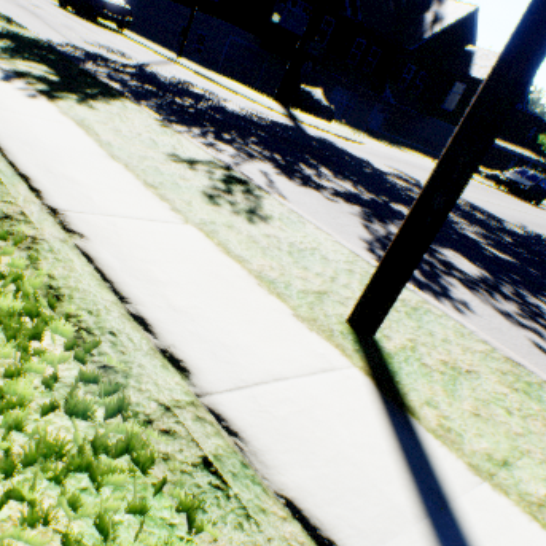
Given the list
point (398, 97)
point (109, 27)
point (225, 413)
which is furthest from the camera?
point (398, 97)

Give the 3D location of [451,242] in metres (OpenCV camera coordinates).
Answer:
(2.83, -0.45, 8.80)

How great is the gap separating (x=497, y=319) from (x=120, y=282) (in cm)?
440

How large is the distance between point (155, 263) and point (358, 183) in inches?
324

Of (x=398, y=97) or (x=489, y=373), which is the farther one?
(x=398, y=97)

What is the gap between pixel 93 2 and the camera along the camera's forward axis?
24495 millimetres

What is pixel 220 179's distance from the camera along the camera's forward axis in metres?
5.78

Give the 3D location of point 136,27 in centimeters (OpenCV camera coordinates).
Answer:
(-971, -1694, 3574)

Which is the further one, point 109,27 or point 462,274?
point 109,27

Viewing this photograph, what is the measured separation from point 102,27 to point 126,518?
27.5 meters

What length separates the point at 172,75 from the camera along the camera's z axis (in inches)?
632

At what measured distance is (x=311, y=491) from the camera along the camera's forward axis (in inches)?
74.3

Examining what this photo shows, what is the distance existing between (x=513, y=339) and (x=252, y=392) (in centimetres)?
381

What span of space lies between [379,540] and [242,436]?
0.61 metres

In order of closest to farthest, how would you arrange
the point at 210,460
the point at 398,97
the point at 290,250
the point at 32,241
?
the point at 210,460
the point at 32,241
the point at 290,250
the point at 398,97

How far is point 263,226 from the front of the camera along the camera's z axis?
188 inches

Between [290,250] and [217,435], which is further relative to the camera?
[290,250]

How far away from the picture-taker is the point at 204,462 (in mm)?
1774

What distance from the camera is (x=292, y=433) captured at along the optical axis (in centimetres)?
215

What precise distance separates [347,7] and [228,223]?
3279cm

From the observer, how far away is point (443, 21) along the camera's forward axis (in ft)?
132

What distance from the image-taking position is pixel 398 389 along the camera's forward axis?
2.95 metres

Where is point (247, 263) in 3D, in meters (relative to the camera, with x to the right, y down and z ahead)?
(-0.21, -0.06, 3.74)
